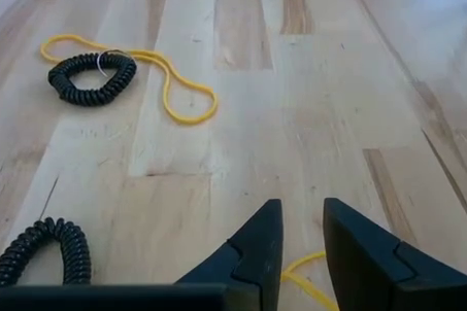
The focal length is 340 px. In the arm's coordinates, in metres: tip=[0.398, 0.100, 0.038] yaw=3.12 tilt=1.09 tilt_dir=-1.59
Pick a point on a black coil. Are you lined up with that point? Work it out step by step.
Black coil: at (84, 97)
Going straight down, the gripper lands at: (302, 281)
Offset right in the picture: about -0.129 m
Offset up in the picture: about 0.106 m
Picture right, in the arm's axes = (cos(yaw), sin(yaw)) = (cos(3.12), sin(3.12)) = (-1.000, 0.022)
Picture up, in the arm's axes = (-sin(yaw), cos(yaw)) = (-0.022, -1.000)
Move = offset right * picture right + offset up * picture up = -0.129 * (-1.000, 0.022) + 0.106 * (-0.022, -1.000) = (0.127, -0.109) m
Goal = tip + move = (0.398, 0.100) + (0.127, -0.109) = (0.525, -0.009) m
Length of the move = sqrt(0.127^2 + (-0.109)^2) = 0.167 m
Lined up (within 0.02 m)? 0.167 >= 0.02, so no
